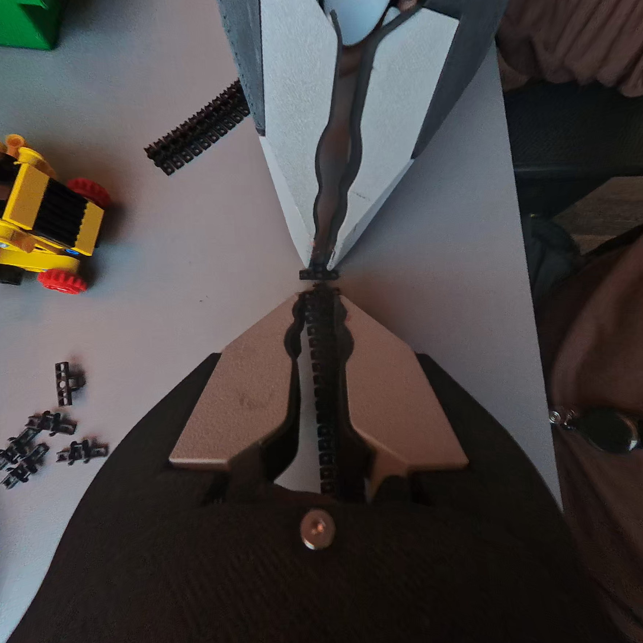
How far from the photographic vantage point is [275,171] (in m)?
0.122

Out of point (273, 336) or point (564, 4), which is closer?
point (273, 336)

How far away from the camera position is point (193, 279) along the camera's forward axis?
15.7 cm

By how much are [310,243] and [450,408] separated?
3.82 inches

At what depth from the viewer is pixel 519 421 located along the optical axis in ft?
0.506

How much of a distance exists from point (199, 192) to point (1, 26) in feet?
0.463

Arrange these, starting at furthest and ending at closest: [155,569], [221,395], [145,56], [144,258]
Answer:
1. [145,56]
2. [144,258]
3. [221,395]
4. [155,569]

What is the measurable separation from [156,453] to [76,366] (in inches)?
4.55

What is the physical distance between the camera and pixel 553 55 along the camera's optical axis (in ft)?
0.720

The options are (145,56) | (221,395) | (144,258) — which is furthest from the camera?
(145,56)

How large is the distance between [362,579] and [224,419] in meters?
0.044

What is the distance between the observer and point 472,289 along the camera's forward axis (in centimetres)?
16.8

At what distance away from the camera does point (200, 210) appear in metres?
0.166

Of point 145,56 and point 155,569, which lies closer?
point 155,569

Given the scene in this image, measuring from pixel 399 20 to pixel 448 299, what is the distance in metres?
0.120

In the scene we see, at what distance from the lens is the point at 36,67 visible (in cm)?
17.6

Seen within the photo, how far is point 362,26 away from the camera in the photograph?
114mm

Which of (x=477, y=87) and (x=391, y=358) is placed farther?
(x=477, y=87)

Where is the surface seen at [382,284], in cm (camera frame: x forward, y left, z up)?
(16.5, -3.4, 2.0)

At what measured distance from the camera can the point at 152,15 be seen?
0.623ft

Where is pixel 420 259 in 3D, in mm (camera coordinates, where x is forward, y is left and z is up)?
(169, -57, 36)

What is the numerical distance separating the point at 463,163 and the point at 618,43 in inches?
6.35

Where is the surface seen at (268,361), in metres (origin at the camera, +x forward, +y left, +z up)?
(0.092, 0.017, -0.013)
